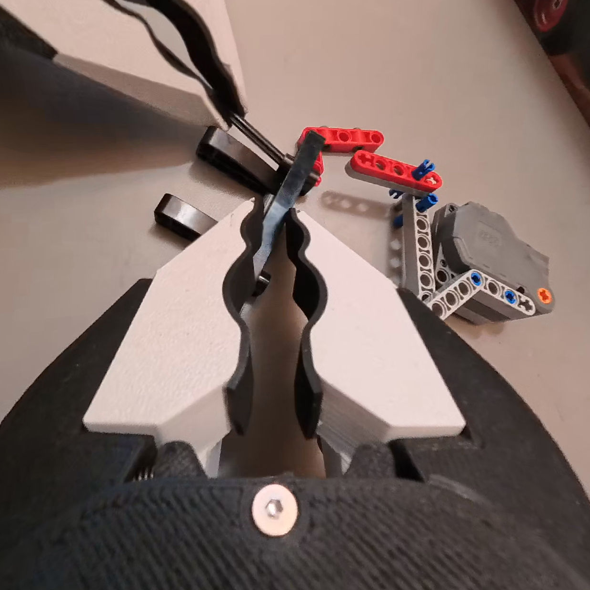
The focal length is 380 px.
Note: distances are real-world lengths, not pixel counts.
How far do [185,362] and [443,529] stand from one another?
1.88 inches

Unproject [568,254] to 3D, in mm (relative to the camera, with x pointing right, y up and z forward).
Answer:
(137, 24, 201)

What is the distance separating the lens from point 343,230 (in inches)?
6.54

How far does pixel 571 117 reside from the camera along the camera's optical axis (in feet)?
0.725

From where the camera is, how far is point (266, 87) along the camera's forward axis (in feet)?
0.544

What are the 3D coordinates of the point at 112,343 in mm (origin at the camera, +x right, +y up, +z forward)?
(-37, -9, 78)

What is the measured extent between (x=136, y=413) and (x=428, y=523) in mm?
46

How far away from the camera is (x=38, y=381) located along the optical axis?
0.071 m

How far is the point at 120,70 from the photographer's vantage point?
0.331ft

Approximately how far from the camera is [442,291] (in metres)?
0.142

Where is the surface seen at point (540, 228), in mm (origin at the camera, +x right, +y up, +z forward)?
(123, 36, 199)

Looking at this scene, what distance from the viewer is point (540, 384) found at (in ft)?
0.597

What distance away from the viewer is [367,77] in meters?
0.184

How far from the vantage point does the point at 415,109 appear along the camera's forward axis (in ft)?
0.620
